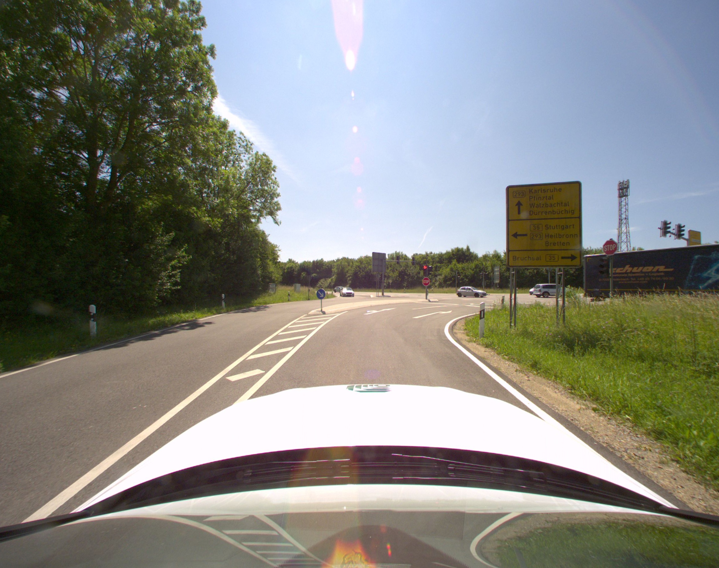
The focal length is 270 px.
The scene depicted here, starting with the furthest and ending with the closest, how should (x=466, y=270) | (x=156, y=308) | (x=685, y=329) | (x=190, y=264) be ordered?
(x=466, y=270), (x=190, y=264), (x=156, y=308), (x=685, y=329)

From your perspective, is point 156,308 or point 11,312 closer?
point 11,312

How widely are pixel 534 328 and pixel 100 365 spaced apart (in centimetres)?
1072

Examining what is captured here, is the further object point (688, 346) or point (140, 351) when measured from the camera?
point (140, 351)

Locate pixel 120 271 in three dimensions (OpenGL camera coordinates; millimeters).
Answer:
(-11219, 510, -12368)

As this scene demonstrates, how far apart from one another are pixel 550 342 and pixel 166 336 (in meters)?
10.7

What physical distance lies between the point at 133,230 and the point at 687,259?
32.2m

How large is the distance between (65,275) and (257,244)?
619 inches

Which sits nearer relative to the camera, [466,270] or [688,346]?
[688,346]

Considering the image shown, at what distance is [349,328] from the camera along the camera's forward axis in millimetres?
9156

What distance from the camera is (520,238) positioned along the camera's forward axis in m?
8.14

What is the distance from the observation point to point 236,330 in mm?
9147

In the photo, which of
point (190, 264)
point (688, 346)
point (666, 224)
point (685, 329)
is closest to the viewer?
point (688, 346)

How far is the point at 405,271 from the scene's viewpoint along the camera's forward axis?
7712cm

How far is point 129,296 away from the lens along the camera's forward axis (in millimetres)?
12442

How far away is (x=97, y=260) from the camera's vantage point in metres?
11.8

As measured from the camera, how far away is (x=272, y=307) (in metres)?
19.0

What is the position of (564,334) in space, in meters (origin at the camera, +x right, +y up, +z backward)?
(5.00, -1.28, -6.74)

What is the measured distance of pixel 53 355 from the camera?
6.24 meters

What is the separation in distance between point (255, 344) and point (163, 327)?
5.98 m

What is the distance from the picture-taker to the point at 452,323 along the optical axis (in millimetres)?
10284

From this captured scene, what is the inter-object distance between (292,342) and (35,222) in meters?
9.99

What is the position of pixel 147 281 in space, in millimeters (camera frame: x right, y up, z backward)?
(-10242, 28, -12671)
